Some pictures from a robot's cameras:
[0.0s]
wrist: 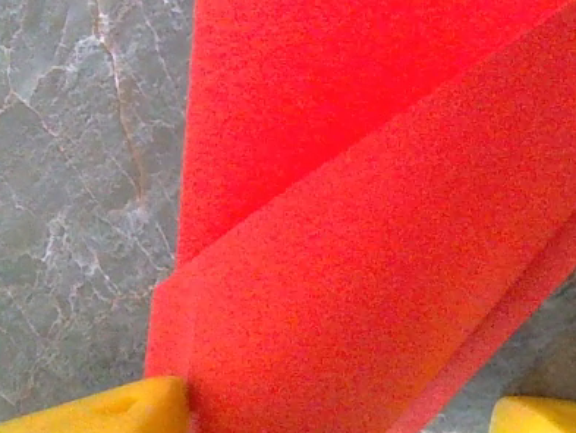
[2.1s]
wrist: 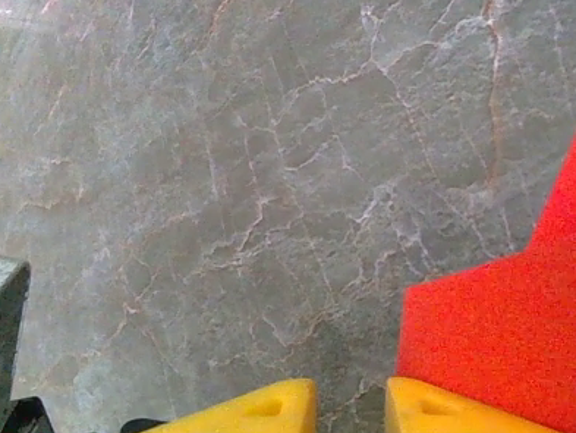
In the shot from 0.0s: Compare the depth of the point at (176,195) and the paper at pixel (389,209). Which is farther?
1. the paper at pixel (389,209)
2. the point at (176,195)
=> 2
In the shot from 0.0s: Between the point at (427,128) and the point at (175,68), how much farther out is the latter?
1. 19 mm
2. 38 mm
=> 2
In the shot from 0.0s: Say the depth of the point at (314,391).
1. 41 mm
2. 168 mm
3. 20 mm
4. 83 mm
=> 4
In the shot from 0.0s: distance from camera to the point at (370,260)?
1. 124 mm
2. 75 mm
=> 2
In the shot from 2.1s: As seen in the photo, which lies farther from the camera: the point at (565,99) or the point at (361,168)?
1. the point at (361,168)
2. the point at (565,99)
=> 1
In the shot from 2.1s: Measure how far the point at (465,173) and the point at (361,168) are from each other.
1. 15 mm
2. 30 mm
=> 2
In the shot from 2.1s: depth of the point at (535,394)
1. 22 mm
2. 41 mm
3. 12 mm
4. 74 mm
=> 4
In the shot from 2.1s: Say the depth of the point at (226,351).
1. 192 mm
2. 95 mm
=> 1
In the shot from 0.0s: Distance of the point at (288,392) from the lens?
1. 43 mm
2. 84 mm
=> 2
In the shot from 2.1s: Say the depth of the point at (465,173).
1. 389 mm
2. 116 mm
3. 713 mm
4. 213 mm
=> 2
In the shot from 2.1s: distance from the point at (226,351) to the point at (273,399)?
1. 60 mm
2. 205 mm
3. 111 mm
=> 3
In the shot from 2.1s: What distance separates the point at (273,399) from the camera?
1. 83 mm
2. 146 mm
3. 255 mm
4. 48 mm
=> 1
